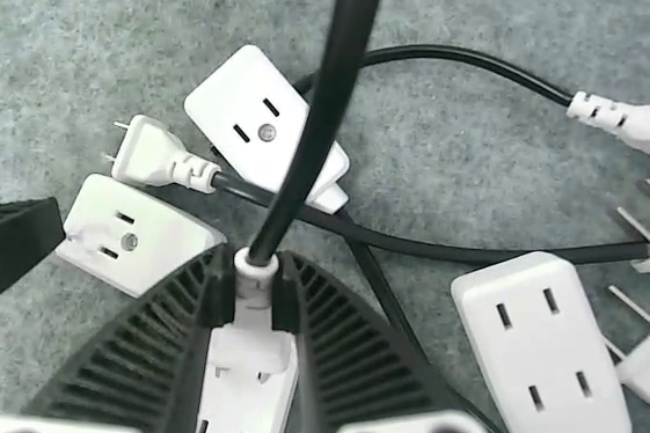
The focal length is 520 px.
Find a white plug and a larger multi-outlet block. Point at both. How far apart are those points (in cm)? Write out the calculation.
White plug: at (253, 265), depth ≈ 12.1 cm
Larger multi-outlet block: at (546, 351), depth ≈ 13.3 cm
Gap in the image plane ≈ 7.7 cm
Depth gap = 13.3 − 12.1 = 1.2 cm
Distance = √(gap in the image plane² + depth gap²) = √(7.7² + 1.2²) = 7.8 cm
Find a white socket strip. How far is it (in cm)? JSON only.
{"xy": [243, 390], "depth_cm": 14.9}
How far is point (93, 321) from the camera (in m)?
0.182
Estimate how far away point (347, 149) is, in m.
0.177
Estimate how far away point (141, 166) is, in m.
0.170
